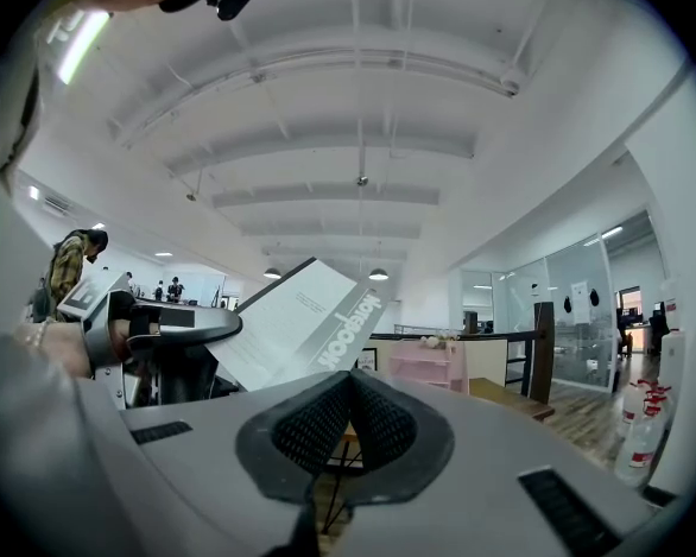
What is the depth value of the notebook at <299, 323>?
Answer:
The depth is 0.19m.
Is the spot at pixel <238, 326> or is the spot at pixel <263, 128> the farther one from the camera?
Answer:
I think the spot at pixel <263, 128>.
What's the distance from my viewpoint to the spot at pixel <267, 271>?
Answer:
About 4.89m.
i need the depth for the spot at pixel <368, 242>
Answer:
5.26m.
Is the spot at pixel <436, 207> in excess of 8m from the lens? Write 1 for yes and 0 for no.
Answer:
0
Compute the depth of the spot at pixel <241, 346> in camera coordinates.
Answer:
The spot at pixel <241, 346> sits about 0.16m away.
How far off is the spot at pixel <309, 227> from whoever took this picture?
Answer:
I'd estimate 4.87m.
